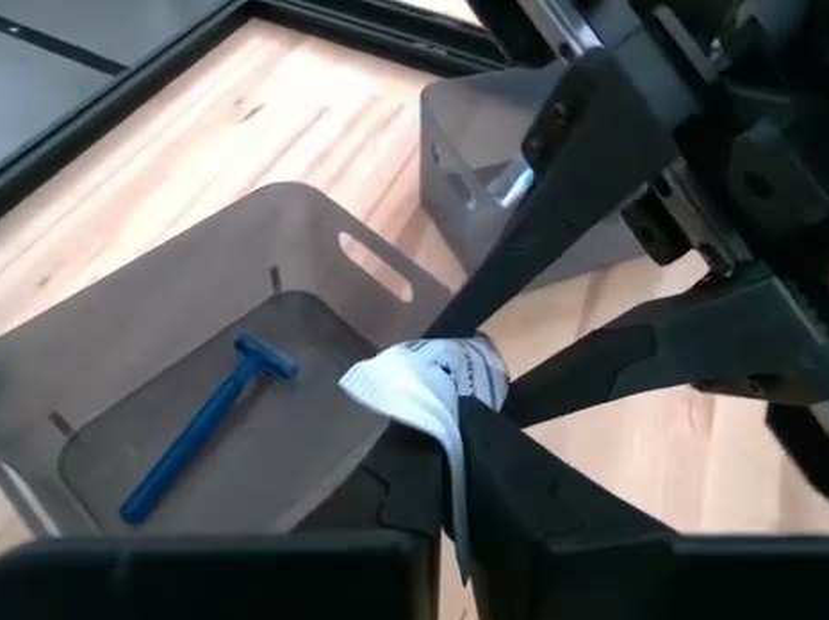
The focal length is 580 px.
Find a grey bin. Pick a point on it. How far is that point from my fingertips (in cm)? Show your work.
Where the fingertips would meet: at (448, 426), depth ≈ 11.0 cm
Grey bin: at (79, 392), depth ≈ 29.5 cm
Ahead = object depth - fingertip depth = 29.5 - 11.0 = 18.5 cm
Right of the fingertips ≈ -17.2 cm
Down from the fingertips ≈ 1.5 cm
Total distance = √(ahead² + right² + down²) = √(18.5² + (-17.2)² + 1.5²) = 25.3 cm
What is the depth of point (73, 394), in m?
0.29
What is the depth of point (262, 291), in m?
0.36
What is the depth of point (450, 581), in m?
0.28
